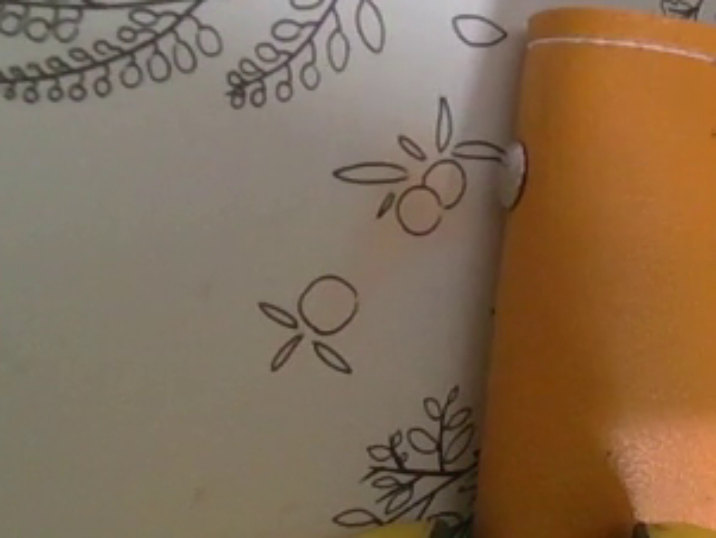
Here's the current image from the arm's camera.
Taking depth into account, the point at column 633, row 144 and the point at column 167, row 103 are 4 centimeters apart.
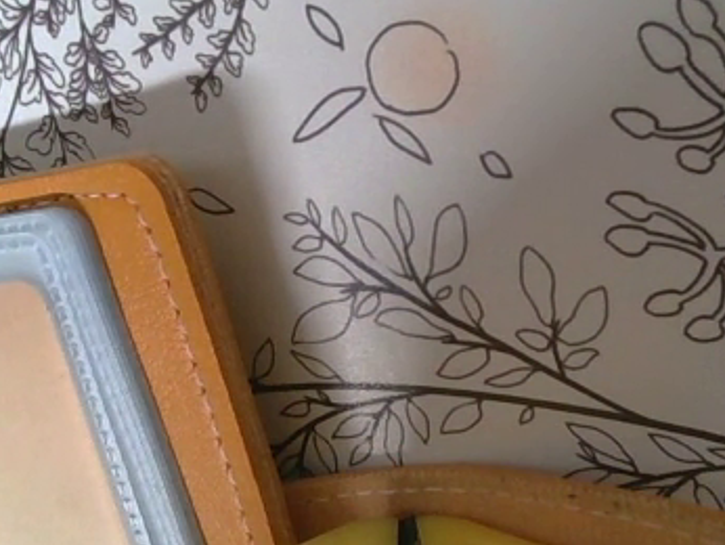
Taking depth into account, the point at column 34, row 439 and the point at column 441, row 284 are 5 centimeters apart.
